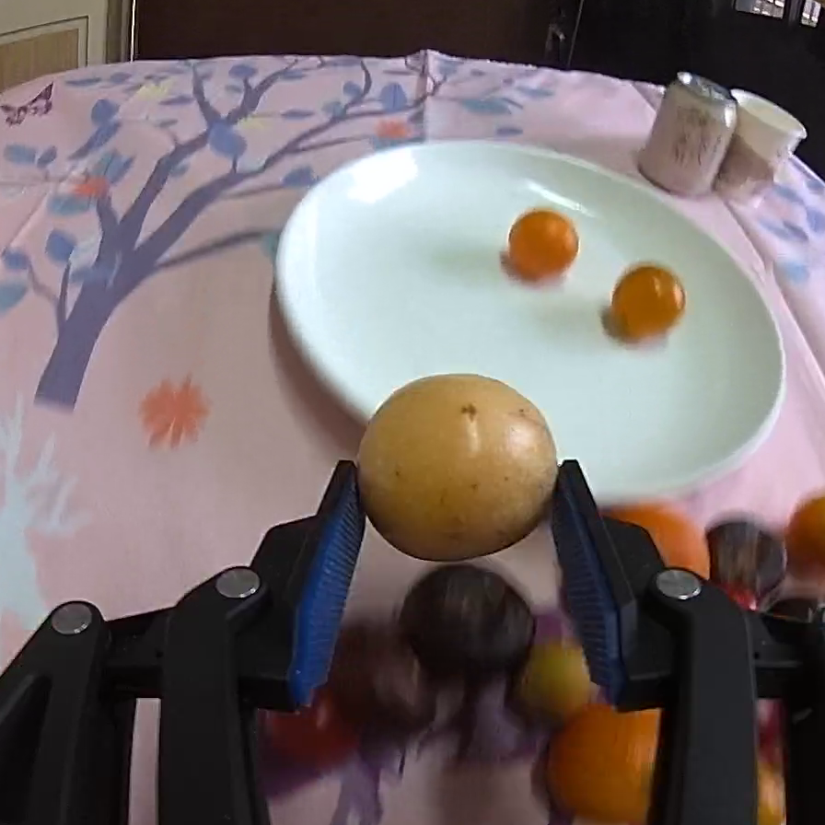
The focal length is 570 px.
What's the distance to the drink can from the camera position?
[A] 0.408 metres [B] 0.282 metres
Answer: A
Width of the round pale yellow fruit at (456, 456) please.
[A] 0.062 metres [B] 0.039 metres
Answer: B
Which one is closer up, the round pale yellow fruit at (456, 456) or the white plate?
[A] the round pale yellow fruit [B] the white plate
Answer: A
